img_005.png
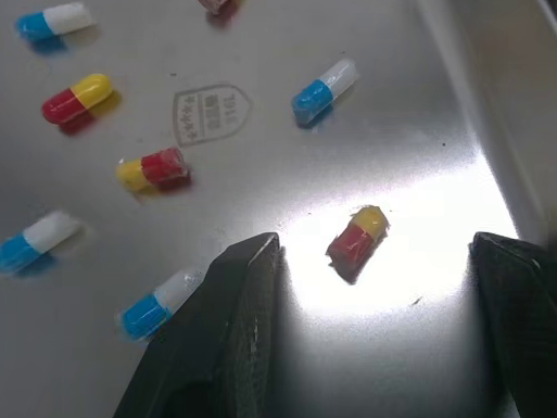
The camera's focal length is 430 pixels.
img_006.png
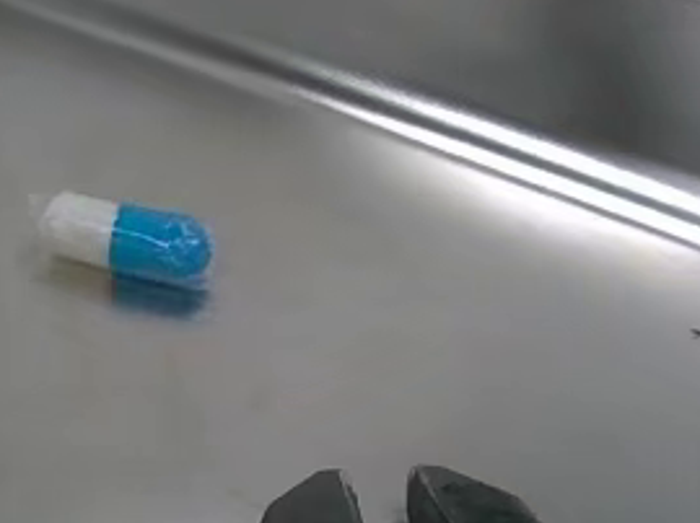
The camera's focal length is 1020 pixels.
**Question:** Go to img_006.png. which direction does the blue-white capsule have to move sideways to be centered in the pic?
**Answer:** Right

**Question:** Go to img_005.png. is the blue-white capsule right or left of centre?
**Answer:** Left

